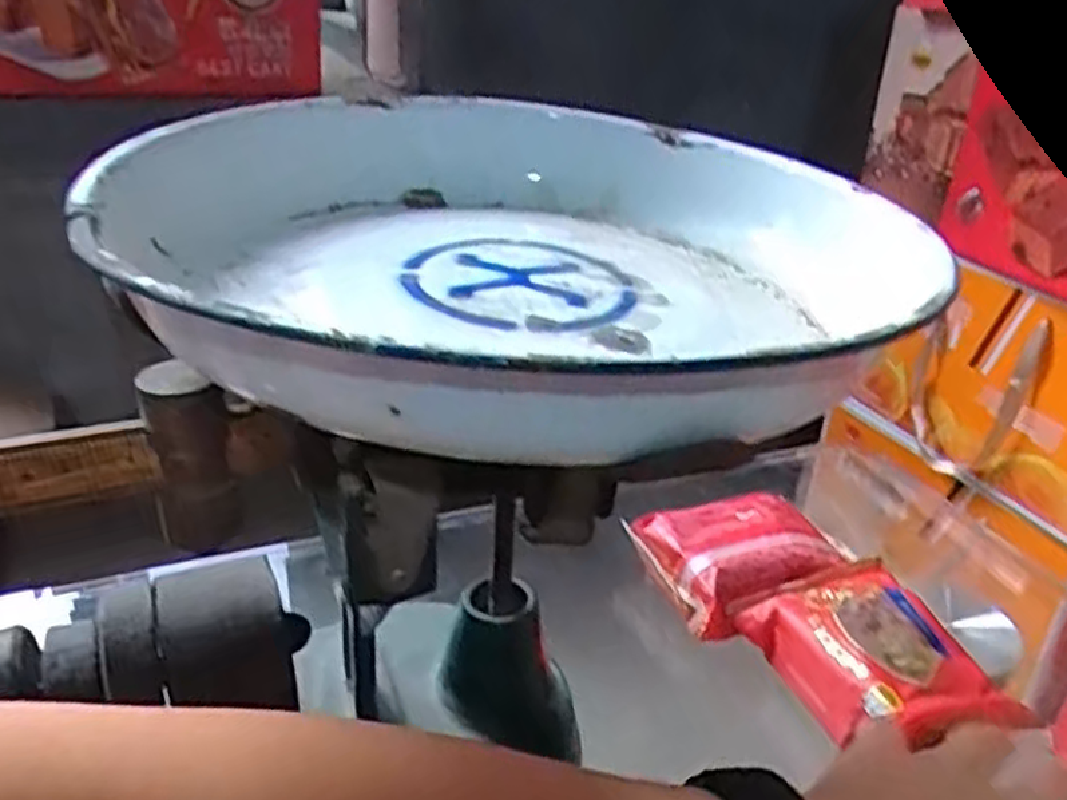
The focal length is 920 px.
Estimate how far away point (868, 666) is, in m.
0.443
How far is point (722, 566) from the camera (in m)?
0.513
